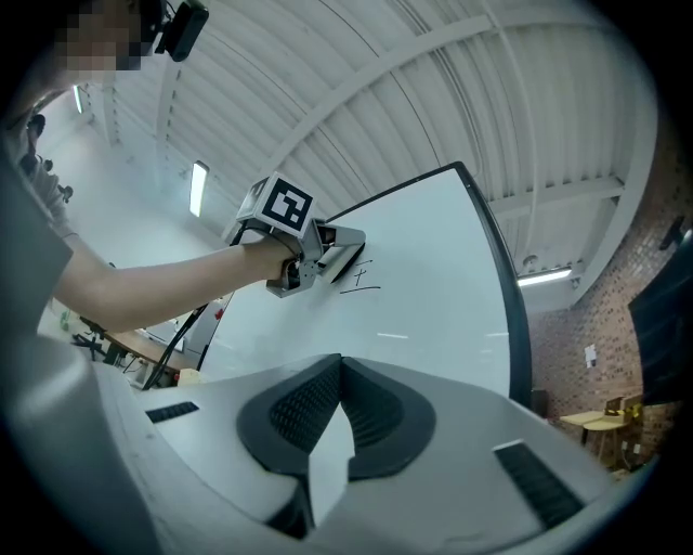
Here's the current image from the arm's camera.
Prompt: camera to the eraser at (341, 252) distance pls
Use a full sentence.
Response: The eraser at (341, 252) is at a depth of 0.30 m.

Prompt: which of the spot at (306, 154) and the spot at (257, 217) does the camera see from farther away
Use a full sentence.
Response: Comparing the spot at (257, 217) and the spot at (306, 154), the more distant object is the spot at (306, 154).

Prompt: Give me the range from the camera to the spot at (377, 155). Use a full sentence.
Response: Measured from the camera, the spot at (377, 155) is 1.21 m away.

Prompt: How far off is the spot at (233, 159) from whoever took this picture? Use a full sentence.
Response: The range from the camera to the spot at (233, 159) is 1.43 m.

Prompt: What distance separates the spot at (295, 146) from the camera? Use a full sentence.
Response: The distance from the camera to the spot at (295, 146) is 1.25 m.

